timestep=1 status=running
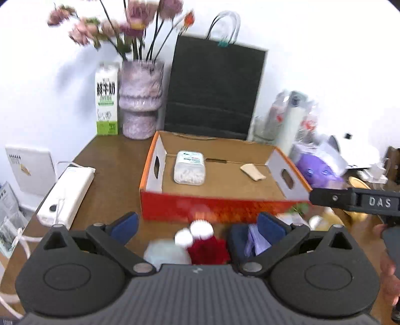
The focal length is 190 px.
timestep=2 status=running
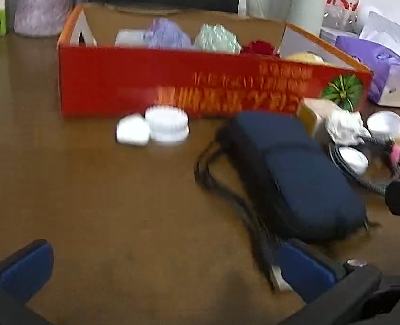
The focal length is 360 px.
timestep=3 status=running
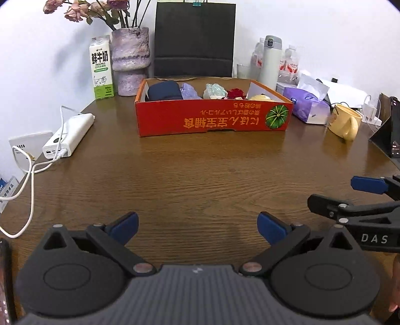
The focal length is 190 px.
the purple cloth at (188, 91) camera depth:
415 millimetres
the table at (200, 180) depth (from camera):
255 millimetres
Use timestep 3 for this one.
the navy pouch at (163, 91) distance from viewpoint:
372 millimetres
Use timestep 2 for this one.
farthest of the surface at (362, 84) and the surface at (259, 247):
the surface at (362, 84)
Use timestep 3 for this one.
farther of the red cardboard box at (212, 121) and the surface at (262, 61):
the surface at (262, 61)
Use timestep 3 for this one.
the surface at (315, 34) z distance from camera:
530 millimetres
